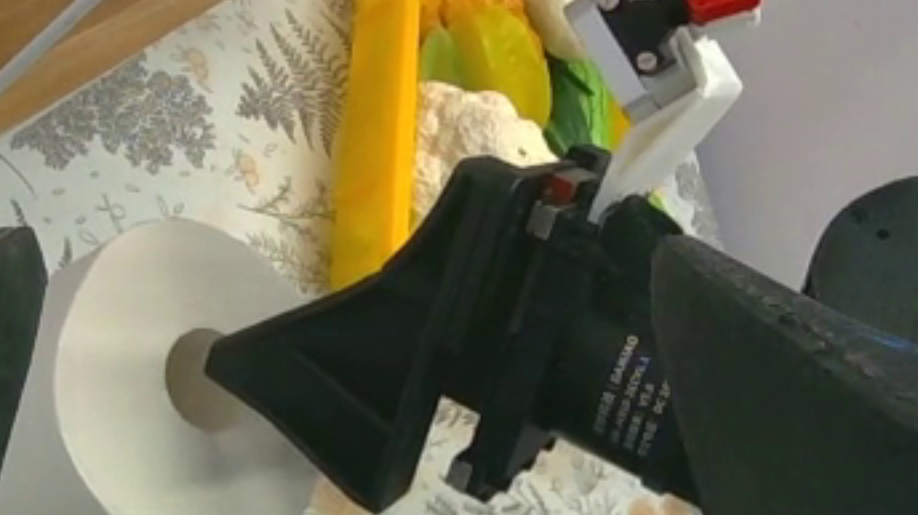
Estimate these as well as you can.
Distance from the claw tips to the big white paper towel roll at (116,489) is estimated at 19 cm.
